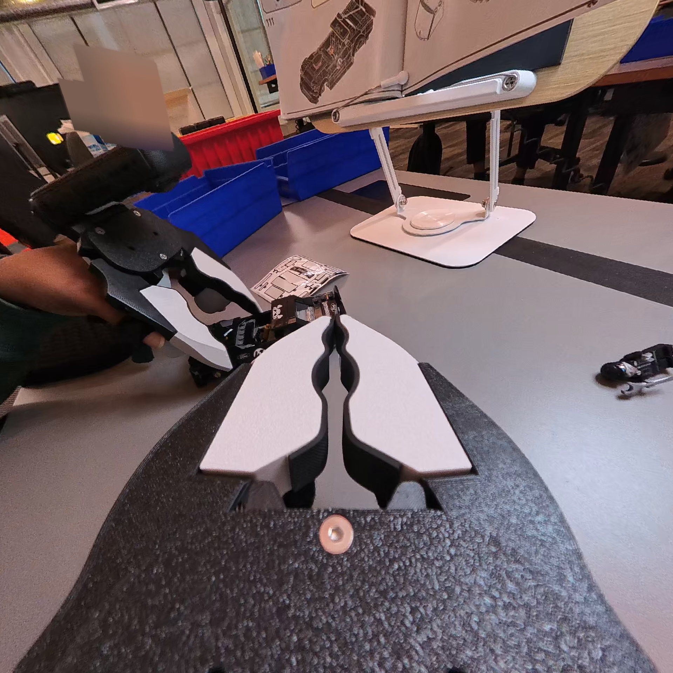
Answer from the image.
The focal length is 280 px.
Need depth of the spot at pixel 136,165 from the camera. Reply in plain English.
In camera coordinates, the spot at pixel 136,165 has a depth of 17 cm.
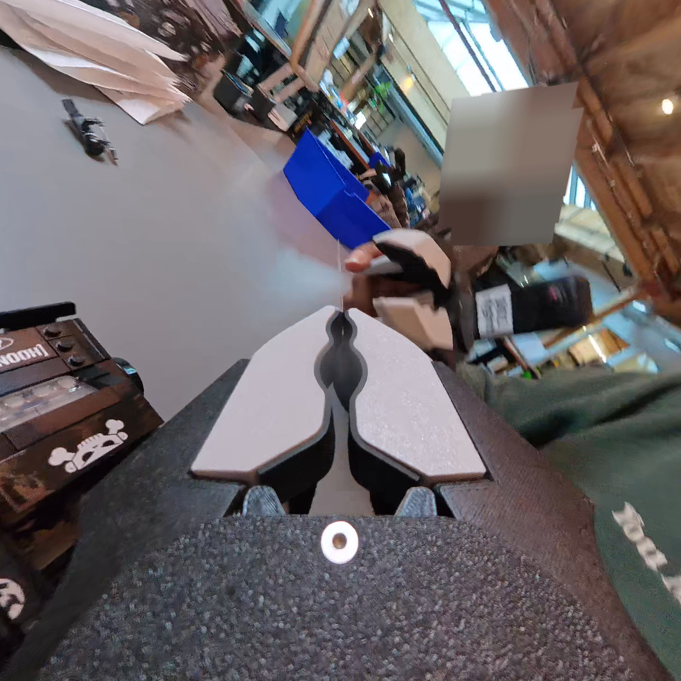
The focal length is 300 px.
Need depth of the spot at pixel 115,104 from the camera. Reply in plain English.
In camera coordinates, the spot at pixel 115,104 has a depth of 31 cm.
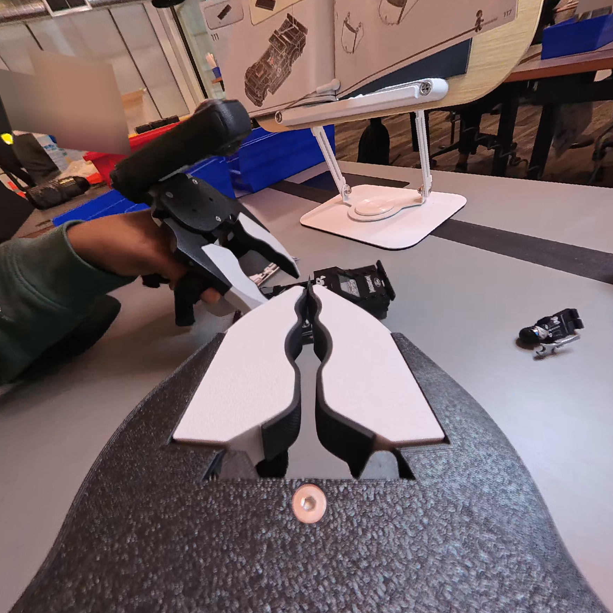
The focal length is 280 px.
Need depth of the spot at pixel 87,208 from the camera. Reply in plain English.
In camera coordinates, the spot at pixel 87,208 has a depth of 57 cm.
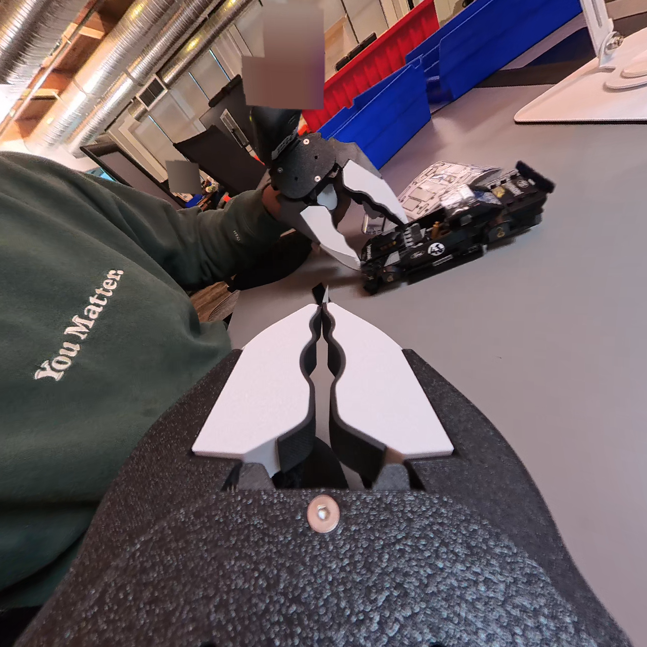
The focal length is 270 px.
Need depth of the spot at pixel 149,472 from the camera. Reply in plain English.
In camera coordinates, the spot at pixel 149,472 has a depth of 6 cm.
